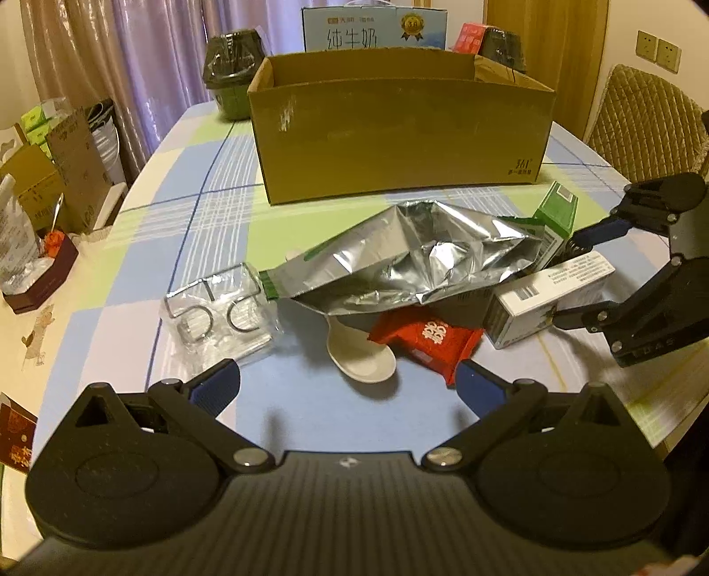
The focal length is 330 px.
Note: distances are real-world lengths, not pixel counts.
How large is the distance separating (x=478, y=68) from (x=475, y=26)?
232 millimetres

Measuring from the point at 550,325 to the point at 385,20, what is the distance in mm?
569

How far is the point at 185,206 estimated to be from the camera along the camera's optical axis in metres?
0.357

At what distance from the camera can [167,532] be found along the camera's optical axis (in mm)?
35

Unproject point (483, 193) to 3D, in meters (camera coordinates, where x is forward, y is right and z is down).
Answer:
(0.352, 0.158, -0.101)

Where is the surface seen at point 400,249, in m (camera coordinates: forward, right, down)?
(0.192, 0.031, -0.018)

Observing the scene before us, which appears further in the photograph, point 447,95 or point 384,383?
point 447,95

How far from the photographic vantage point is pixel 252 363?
0.700 feet

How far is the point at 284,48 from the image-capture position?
4.021ft

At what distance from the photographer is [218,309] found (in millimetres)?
225

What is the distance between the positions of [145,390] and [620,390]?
1.153 ft

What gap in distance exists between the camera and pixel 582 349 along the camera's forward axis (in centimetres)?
20.3

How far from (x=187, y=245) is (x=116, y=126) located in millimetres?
1460

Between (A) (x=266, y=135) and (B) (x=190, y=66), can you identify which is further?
(B) (x=190, y=66)

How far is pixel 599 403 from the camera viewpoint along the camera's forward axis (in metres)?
0.071

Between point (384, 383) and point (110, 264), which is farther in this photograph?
point (110, 264)

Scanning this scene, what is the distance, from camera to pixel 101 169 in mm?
1037
